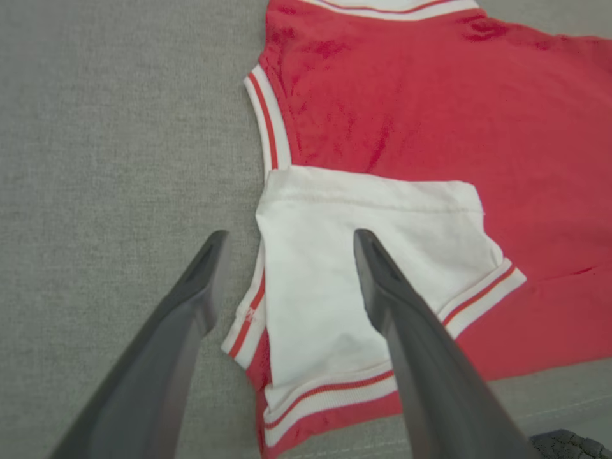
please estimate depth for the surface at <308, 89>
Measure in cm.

19.0

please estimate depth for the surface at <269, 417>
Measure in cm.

14.1

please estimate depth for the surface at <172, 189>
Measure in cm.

16.2

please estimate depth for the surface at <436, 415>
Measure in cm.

5.8

